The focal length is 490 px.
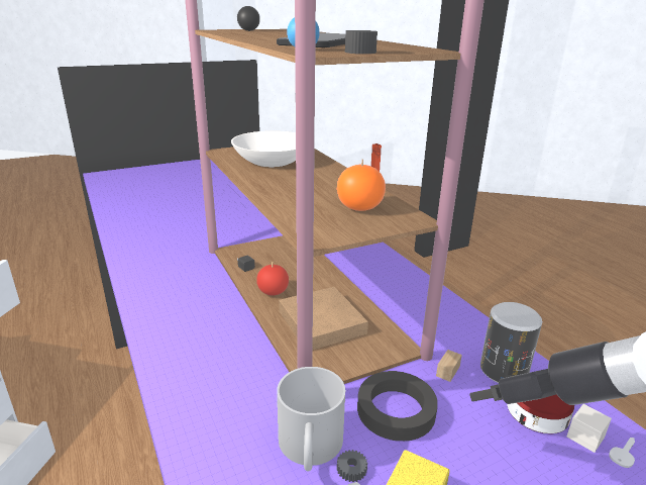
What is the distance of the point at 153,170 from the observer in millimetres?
1678

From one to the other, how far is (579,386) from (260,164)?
640 millimetres

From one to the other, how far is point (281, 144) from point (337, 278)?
30.1 cm

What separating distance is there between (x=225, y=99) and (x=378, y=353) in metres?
1.24

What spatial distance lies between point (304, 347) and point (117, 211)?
2.916 ft

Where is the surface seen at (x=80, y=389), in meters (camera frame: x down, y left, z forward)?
(0.519, 0.857, 1.747)

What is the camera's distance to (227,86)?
1.74 meters

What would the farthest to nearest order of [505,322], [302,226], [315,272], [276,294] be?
1. [315,272]
2. [276,294]
3. [505,322]
4. [302,226]

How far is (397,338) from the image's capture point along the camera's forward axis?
2.803ft

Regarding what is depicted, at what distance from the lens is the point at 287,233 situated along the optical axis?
0.68 metres

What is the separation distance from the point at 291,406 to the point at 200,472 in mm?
140

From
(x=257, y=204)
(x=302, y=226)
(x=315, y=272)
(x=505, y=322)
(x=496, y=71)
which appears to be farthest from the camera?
(x=496, y=71)

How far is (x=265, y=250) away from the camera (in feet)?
3.76

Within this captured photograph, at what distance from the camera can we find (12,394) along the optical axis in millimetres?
1720

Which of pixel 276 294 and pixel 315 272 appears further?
pixel 315 272

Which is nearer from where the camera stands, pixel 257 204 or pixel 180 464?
pixel 180 464

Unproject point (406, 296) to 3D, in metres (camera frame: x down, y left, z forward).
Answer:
(0.108, -0.167, 0.991)

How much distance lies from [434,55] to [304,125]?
0.19 m

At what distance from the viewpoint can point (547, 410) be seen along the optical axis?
673mm

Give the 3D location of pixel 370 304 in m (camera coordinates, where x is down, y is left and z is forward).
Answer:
(0.119, -0.092, 0.949)

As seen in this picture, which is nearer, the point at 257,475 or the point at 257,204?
the point at 257,475

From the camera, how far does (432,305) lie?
30.22 inches

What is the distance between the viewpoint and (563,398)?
0.54 meters
